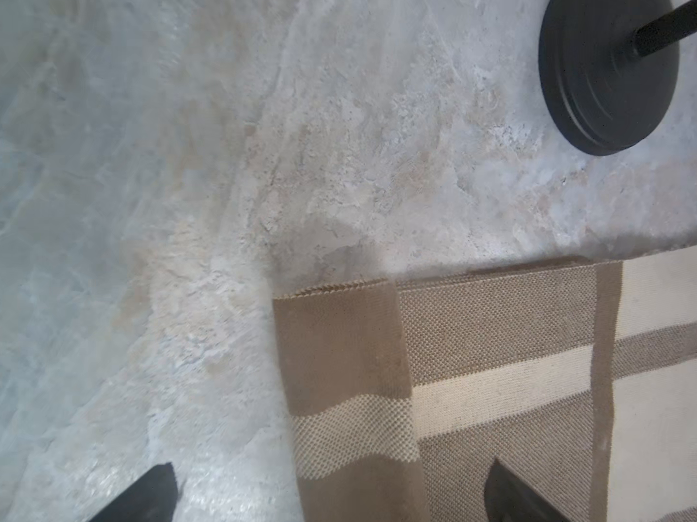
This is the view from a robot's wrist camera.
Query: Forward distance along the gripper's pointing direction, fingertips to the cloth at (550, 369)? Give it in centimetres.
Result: 11.9cm
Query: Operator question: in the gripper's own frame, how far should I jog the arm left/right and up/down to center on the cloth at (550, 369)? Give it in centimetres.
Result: 15.3cm to the right, 6.6cm down
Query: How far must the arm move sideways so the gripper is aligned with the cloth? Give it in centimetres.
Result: 15.3cm to the right
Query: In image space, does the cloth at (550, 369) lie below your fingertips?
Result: no
